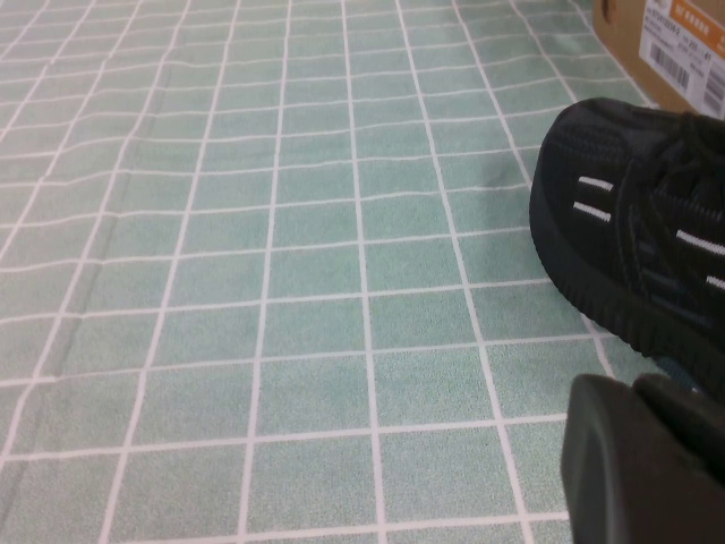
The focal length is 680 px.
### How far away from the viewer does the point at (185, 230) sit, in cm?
36.9

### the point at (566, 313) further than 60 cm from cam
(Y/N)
N.

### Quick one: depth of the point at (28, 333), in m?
0.317

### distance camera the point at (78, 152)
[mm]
440

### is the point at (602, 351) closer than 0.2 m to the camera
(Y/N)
N.

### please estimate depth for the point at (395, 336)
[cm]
29.9

